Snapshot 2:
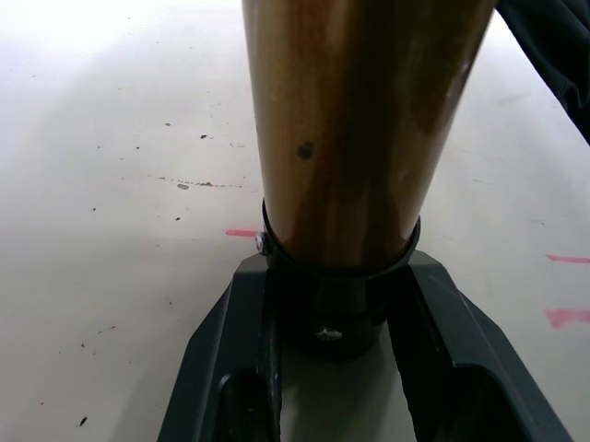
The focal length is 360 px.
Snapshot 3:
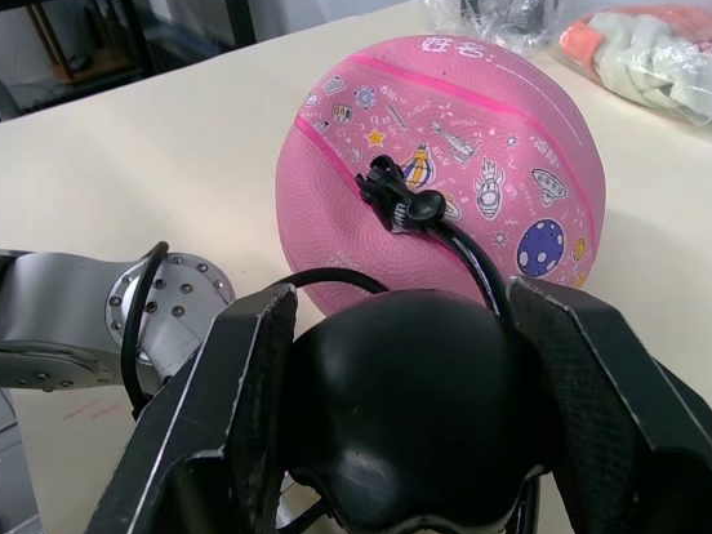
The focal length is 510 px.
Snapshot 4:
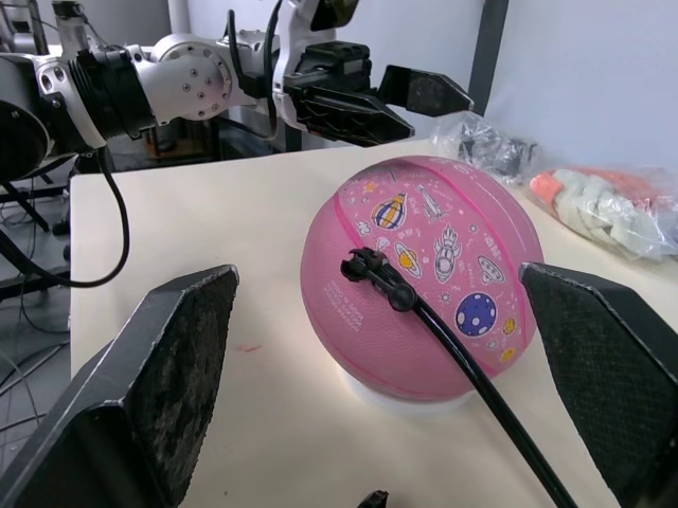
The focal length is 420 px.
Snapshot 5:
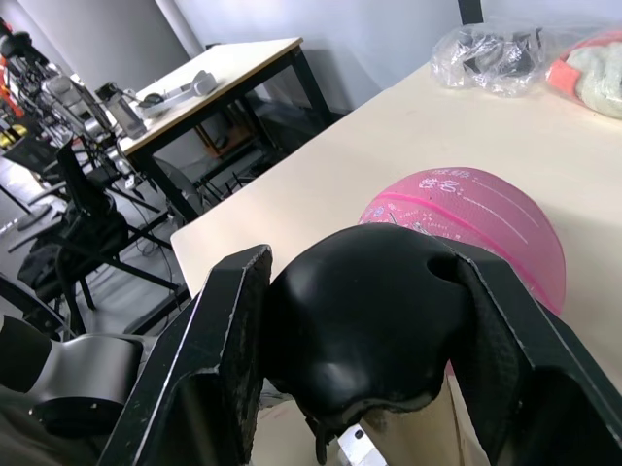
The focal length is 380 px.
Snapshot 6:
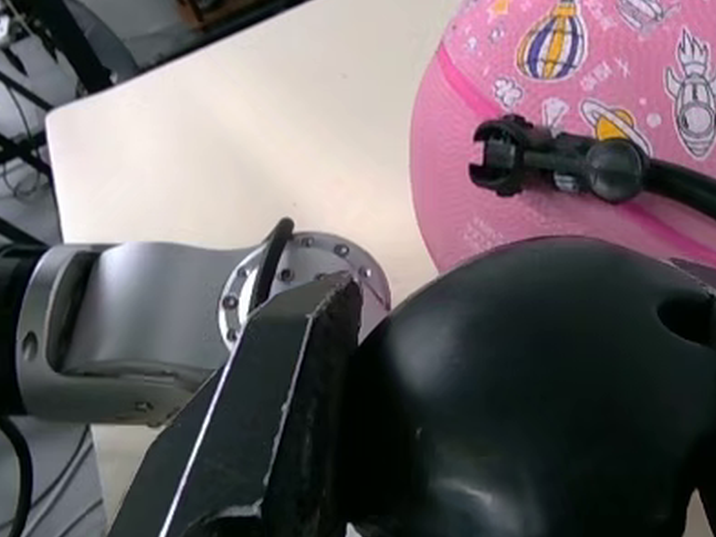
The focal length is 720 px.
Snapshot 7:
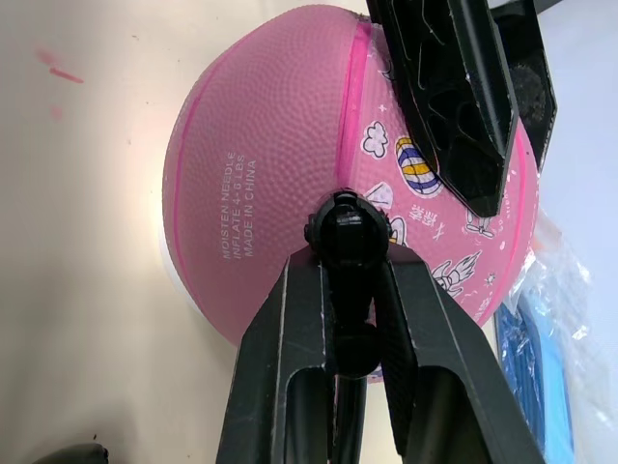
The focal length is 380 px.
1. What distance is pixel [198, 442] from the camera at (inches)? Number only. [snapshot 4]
2.9
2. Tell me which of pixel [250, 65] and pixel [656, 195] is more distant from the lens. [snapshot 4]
pixel [656, 195]
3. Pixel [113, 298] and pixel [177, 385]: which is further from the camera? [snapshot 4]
pixel [113, 298]
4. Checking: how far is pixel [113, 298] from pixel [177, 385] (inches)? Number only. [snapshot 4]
15.8
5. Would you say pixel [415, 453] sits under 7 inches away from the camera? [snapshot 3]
yes
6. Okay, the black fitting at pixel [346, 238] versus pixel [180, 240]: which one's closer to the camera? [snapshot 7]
black fitting at pixel [346, 238]
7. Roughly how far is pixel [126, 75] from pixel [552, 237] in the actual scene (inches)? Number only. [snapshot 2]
7.2
